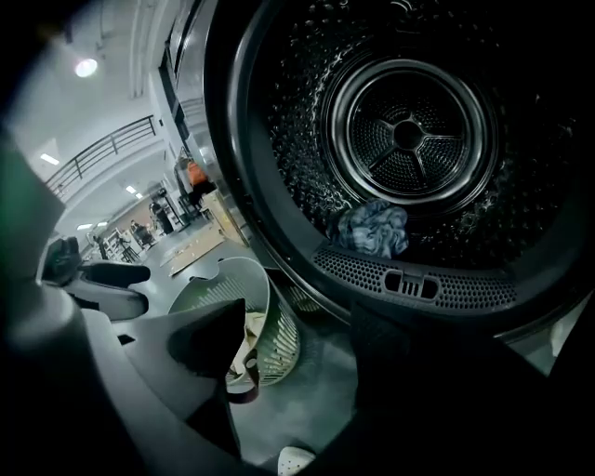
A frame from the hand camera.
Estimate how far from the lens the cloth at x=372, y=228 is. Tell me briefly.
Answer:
Depth: 25 centimetres.
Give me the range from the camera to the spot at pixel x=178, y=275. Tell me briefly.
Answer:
Approximately 104 centimetres.
